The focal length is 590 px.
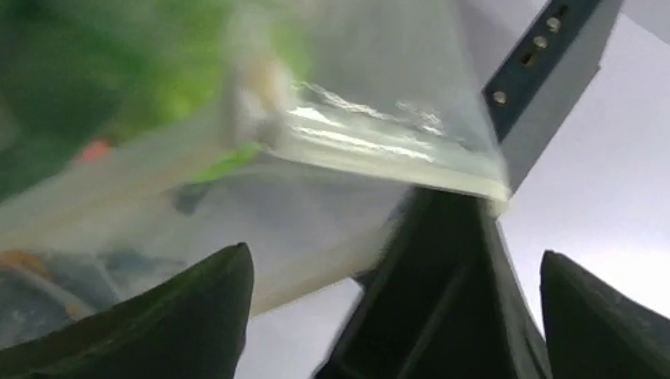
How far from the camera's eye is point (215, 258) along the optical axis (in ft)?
0.43

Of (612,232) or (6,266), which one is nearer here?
(6,266)

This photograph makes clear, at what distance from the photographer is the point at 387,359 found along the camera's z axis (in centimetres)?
19.3

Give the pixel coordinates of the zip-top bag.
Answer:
(375, 90)

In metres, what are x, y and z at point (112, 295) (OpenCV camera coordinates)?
(-0.234, 0.113, 0.665)

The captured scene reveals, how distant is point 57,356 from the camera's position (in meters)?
0.08

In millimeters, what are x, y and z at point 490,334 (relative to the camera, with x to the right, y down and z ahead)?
(49, 46, 180)

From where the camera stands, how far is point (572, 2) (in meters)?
0.53

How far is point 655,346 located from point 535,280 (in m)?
0.80

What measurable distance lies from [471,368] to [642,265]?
0.76 meters

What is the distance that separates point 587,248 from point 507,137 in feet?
1.39

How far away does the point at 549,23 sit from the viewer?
1.711 feet

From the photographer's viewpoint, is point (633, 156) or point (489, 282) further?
point (633, 156)

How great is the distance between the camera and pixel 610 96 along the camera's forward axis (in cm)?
86.8

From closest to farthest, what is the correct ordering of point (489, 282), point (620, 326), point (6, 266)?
point (620, 326)
point (489, 282)
point (6, 266)

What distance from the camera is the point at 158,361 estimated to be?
99mm

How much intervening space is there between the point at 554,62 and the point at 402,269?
392mm

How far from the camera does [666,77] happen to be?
86.3 centimetres
